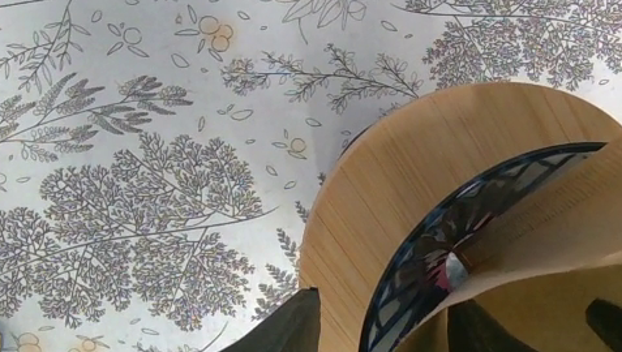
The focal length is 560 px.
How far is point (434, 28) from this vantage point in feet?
0.957

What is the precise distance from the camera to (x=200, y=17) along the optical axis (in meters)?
0.291

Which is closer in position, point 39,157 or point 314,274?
point 314,274

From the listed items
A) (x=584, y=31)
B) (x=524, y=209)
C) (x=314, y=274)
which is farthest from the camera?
(x=584, y=31)

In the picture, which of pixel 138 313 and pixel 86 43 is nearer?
pixel 86 43

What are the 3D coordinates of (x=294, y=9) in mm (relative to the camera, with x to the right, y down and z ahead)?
(-7, -82, 290)

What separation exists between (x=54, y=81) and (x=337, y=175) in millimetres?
195

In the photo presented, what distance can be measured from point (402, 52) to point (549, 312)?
19.4 cm

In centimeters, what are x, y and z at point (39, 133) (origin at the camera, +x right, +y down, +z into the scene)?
(-13.1, -2.0, 29.9)

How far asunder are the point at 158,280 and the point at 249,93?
0.365 ft

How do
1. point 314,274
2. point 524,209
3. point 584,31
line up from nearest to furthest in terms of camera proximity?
point 524,209 → point 314,274 → point 584,31

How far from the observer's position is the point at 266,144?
0.985 feet

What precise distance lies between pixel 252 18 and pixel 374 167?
160 mm

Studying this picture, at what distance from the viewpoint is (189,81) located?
295 mm

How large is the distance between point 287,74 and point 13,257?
169 millimetres

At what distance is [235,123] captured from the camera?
0.979ft

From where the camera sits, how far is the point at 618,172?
0.109m

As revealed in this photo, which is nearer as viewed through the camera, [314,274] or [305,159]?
[314,274]

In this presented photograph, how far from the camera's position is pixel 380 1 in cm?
29.0

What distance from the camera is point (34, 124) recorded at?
298 millimetres

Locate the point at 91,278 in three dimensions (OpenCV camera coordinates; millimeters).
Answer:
(-114, 55, 310)

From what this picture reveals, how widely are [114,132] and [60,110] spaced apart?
0.086 ft

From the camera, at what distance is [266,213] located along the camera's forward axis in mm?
305
